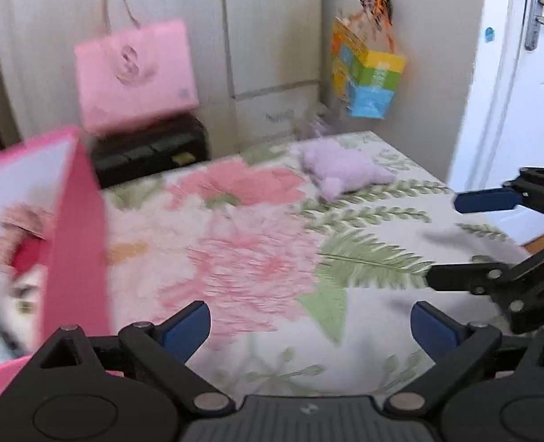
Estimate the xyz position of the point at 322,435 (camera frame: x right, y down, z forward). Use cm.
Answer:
(0.8, 3.6, 4.7)

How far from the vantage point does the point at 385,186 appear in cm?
38.5

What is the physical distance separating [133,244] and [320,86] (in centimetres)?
105.0

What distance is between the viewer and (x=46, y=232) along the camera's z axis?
0.288 m

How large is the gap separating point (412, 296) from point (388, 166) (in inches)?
8.55

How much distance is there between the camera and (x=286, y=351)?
23.0cm

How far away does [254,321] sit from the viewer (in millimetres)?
253

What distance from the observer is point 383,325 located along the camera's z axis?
24.1 centimetres

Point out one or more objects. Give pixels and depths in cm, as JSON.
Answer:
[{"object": "dark stool", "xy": [151, 148], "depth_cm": 80.8}, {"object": "long bright pink cardboard box", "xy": [75, 237], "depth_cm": 22.9}, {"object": "light pink paper bag", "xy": [136, 73], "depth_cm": 76.4}, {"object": "soft lilac plush toy", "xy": [343, 170], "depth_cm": 35.6}]

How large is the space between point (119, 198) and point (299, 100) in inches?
36.80

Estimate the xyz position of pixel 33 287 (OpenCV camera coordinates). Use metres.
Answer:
(-0.172, 0.045, 0.191)

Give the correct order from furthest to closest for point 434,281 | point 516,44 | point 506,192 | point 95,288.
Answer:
point 516,44 → point 95,288 → point 506,192 → point 434,281

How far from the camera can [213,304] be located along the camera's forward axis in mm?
268

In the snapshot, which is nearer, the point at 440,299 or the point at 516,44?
the point at 440,299

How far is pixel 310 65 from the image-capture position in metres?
1.105

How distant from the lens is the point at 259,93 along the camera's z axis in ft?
3.576

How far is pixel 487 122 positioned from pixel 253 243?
2.177 ft

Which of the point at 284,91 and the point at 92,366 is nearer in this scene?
the point at 92,366
